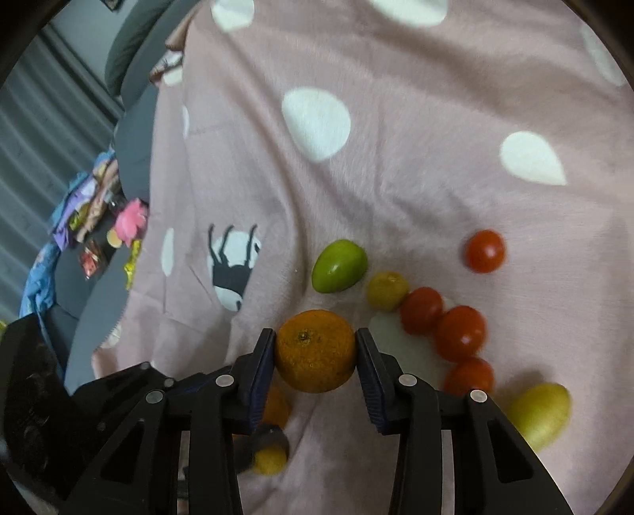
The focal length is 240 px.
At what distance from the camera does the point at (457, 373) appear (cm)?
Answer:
10.1 centimetres
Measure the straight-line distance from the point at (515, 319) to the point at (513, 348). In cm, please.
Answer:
1.8 centimetres
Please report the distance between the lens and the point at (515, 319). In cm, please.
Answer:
11.0 centimetres
